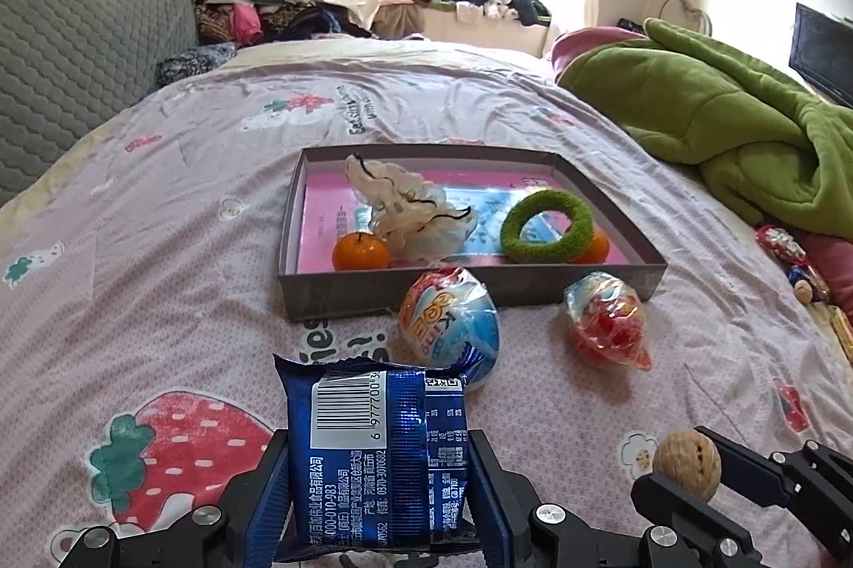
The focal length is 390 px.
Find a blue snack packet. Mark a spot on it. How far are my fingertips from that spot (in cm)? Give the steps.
Where the fingertips would meet: pixel (382, 439), depth ~ 13.1 cm
Blue snack packet: pixel (380, 447), depth ~ 10.4 cm
Ahead = object depth - fingertip depth = 10.4 - 13.1 = -2.7 cm
Right of the fingertips ~ 0.0 cm
Down from the fingertips ~ -0.5 cm
Distance = sqrt(ahead**2 + right**2 + down**2) = sqrt((-2.7)**2 + 0.0**2 + (-0.5)**2) = 2.7 cm
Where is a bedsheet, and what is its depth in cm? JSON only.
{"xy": [119, 290], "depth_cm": 26.0}
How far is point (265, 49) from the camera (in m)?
1.18
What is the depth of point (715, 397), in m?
0.20
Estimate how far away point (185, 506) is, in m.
0.16
